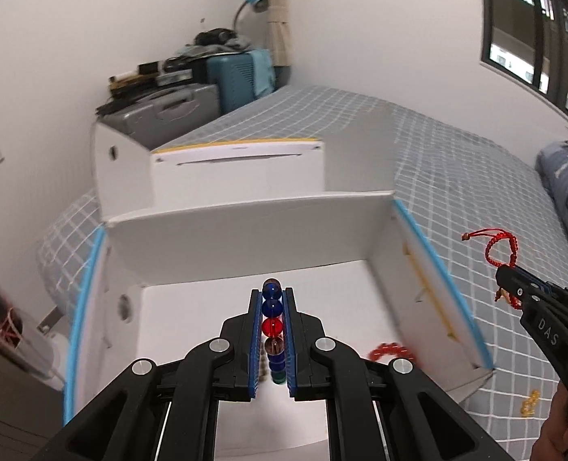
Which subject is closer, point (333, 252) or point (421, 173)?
point (333, 252)

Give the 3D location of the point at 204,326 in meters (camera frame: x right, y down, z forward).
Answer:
(-0.092, 0.112, 0.265)

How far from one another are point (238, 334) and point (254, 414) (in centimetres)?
18.8

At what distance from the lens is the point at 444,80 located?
821mm

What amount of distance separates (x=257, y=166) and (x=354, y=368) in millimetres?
438

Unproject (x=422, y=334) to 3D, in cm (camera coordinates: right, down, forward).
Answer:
(15.7, 11.5, 23.2)

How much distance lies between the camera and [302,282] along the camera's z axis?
321 millimetres

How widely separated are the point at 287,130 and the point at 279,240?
605mm

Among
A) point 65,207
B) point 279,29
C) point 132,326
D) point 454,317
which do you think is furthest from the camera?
point 279,29

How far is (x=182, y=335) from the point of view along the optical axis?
0.253 m

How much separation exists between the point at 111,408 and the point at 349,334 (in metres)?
0.272

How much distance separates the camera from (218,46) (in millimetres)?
843

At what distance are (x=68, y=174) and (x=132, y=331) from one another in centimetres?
80.6

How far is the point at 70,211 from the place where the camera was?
39.9 centimetres

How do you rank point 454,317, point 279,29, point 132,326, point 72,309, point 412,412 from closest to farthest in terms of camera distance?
1. point 412,412
2. point 454,317
3. point 132,326
4. point 72,309
5. point 279,29

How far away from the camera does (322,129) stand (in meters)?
0.803

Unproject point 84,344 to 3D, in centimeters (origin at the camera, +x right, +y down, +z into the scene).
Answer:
(-15.7, 8.9, 13.4)

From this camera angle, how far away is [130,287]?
0.842ft

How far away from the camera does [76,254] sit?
32.1 centimetres

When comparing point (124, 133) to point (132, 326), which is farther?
point (124, 133)

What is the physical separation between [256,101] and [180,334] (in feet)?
3.263

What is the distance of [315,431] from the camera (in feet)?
0.614
